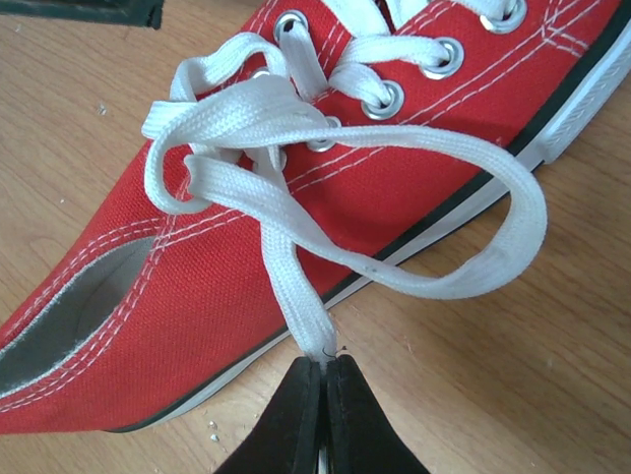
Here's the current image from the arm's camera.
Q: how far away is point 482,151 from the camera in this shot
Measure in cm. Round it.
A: ~8cm
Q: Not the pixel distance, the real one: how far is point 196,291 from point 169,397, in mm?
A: ~44mm
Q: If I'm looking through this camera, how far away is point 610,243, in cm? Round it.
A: ~11cm
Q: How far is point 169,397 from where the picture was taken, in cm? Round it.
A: ~12cm
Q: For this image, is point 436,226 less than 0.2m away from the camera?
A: yes
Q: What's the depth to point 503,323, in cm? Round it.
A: ~12cm
